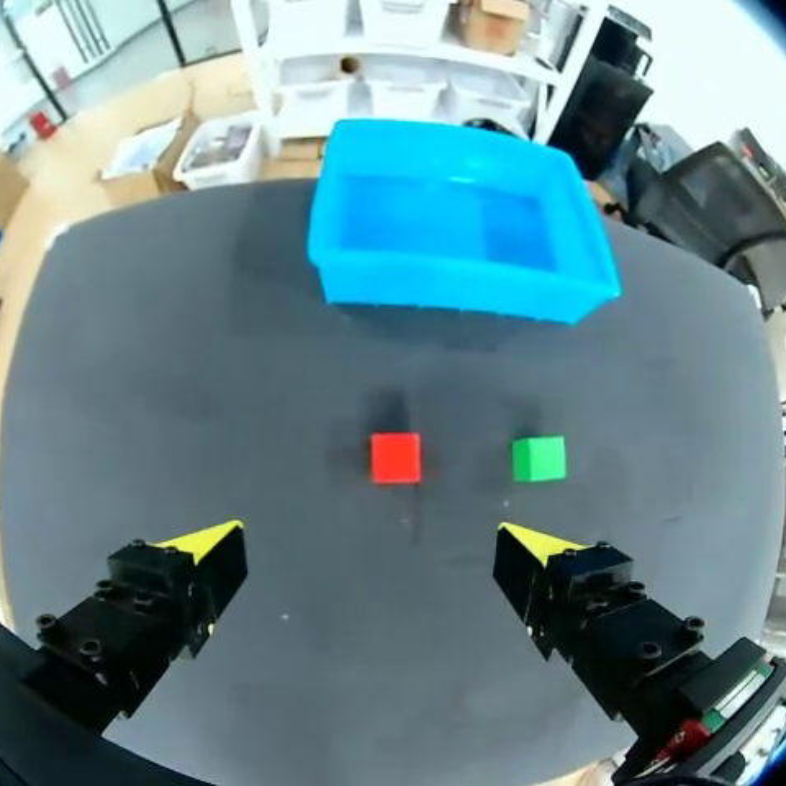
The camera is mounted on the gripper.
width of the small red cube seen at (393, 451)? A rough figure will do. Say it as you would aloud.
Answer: three centimetres
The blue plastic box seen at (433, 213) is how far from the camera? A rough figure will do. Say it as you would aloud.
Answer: twenty-nine centimetres
